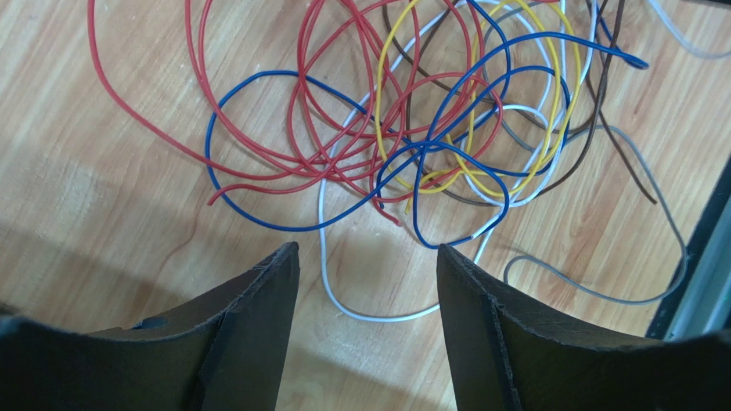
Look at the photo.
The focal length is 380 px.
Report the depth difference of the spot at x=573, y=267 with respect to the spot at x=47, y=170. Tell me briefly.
About 5.4 centimetres.
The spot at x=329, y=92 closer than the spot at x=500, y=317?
nope
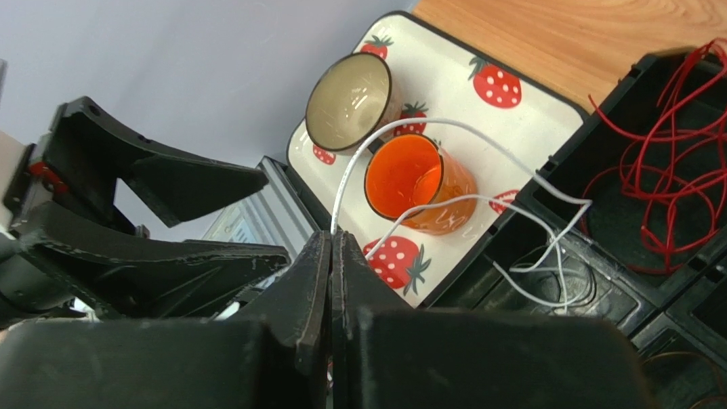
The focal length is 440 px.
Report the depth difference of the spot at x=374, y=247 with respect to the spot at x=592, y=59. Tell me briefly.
About 8.4 centimetres.
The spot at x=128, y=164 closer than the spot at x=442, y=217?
yep
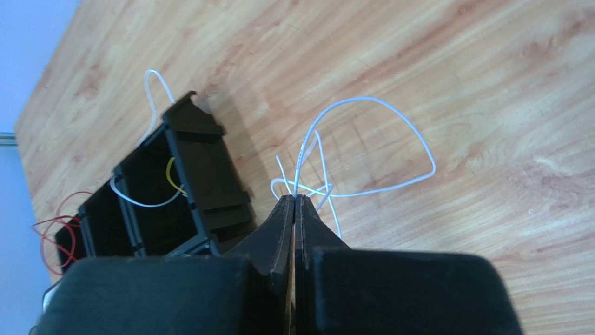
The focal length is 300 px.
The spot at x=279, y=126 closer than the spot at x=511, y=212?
nope
